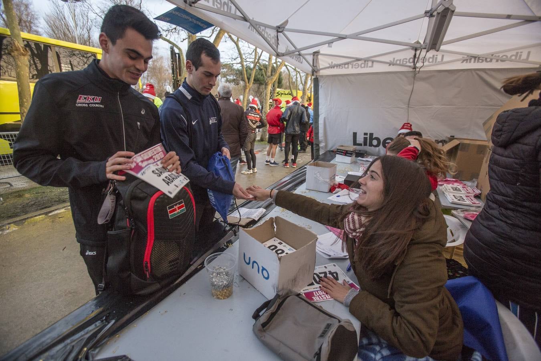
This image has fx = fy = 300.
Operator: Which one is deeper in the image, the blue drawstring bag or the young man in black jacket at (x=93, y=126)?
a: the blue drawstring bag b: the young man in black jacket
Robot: a: the blue drawstring bag
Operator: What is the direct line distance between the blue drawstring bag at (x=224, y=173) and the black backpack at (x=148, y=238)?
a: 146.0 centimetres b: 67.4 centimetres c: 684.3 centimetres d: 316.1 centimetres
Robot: b: 67.4 centimetres
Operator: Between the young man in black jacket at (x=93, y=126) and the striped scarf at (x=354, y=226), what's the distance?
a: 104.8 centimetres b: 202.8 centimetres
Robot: a: 104.8 centimetres
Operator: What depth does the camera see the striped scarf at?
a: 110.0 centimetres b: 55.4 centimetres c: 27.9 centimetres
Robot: a: 110.0 centimetres
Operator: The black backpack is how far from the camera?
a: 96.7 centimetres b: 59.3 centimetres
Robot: a: 96.7 centimetres
